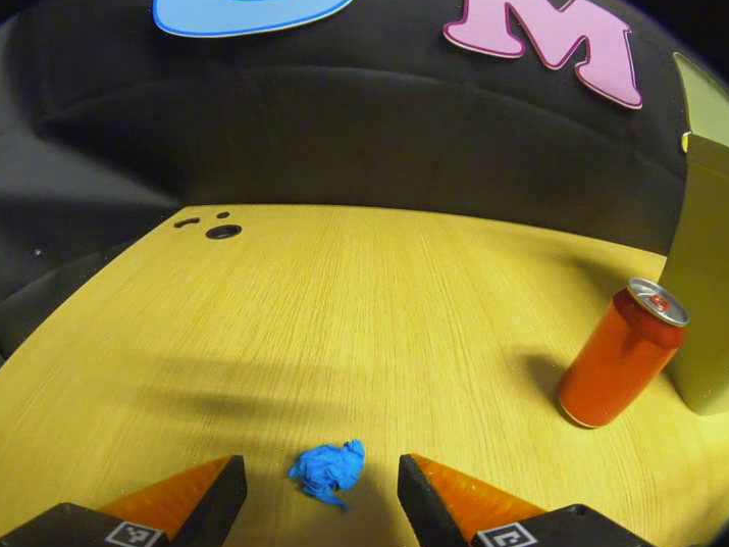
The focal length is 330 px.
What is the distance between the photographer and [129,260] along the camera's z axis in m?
0.356

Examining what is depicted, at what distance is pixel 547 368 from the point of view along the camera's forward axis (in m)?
0.239

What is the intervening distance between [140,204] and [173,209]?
6.8cm

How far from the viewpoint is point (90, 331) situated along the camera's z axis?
22.3cm

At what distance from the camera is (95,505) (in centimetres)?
8.8

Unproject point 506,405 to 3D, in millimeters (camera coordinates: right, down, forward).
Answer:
(106, 102, 202)

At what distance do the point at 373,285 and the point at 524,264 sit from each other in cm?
23.2

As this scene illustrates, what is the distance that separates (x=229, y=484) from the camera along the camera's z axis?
10.0 centimetres

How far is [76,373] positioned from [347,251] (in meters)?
0.326

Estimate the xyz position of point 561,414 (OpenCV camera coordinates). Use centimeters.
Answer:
(15.6, 11.1, 19.4)

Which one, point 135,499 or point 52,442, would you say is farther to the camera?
point 52,442

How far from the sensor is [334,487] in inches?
5.39

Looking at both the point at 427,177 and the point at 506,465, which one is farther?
the point at 427,177

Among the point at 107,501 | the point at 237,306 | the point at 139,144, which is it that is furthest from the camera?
the point at 139,144

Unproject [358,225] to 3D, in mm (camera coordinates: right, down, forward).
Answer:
(-8, -82, 483)

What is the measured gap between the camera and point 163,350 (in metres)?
0.217

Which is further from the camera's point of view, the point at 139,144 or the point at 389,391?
the point at 139,144

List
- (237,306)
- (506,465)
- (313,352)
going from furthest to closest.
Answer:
(237,306)
(313,352)
(506,465)

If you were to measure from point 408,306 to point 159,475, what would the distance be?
0.255 m

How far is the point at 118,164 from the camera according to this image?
43.2 centimetres

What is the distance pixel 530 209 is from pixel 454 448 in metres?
0.490

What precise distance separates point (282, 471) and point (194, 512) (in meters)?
0.085

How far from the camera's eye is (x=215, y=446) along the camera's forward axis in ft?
0.494
